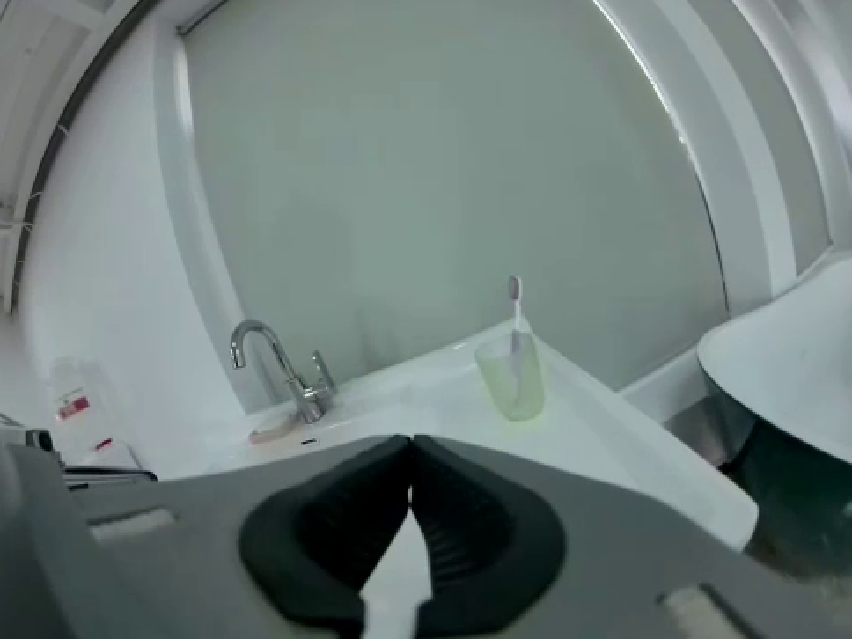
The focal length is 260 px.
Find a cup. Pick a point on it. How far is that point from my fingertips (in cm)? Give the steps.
Where the fingertips would meet: pixel (396, 429), depth ≈ 10.7 cm
Cup: pixel (514, 381), depth ≈ 30.8 cm
Ahead = object depth − fingertip depth = 30.8 − 10.7 = 20.1 cm
Right of the fingertips ≈ 13.2 cm
Down from the fingertips ≈ 4.1 cm
Distance = √(ahead² + right² + down²) = √(20.1² + 13.2² + 4.1²) = 24.4 cm
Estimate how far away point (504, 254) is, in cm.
65.9
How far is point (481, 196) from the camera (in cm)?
64.6
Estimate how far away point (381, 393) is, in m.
0.568
